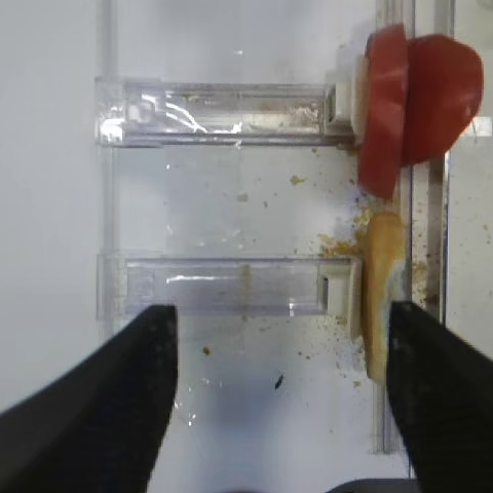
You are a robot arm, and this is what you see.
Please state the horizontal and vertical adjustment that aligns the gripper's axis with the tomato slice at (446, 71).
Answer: right 8 cm and up 5 cm
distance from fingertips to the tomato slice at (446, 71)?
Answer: about 16 cm
